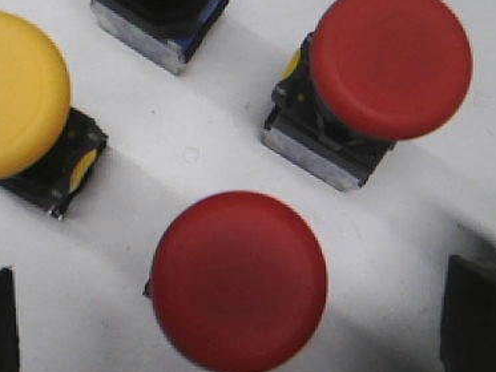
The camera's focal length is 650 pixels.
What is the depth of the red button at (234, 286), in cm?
13.7
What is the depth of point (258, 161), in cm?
22.2
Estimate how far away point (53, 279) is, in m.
0.208
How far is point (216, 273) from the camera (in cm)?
13.9
